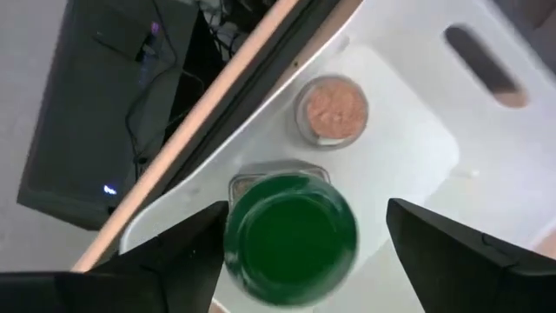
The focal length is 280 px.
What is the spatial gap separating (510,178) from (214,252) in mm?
170

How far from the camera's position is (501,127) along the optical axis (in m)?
0.164

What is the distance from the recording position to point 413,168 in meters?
0.204

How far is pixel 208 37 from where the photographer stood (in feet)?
1.948

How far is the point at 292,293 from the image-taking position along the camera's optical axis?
0.089 meters

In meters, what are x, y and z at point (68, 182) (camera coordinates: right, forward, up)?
(-0.404, 0.531, -0.043)

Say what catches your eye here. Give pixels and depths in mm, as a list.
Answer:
- green-capped jar [291,239]: 88 mm

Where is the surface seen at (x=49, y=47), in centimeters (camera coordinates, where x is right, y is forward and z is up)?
(-79.4, 95.7, 38.5)

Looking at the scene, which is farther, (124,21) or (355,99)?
(124,21)

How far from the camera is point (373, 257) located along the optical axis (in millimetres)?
209

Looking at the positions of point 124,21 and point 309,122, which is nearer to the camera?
point 309,122

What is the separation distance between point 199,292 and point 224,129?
0.368 feet

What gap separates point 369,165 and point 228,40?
2.368 feet

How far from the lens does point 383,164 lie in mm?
202

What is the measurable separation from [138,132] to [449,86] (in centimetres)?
52.2

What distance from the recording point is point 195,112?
0.187 m

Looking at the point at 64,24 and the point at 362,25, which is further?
the point at 64,24

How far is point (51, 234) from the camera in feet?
3.156
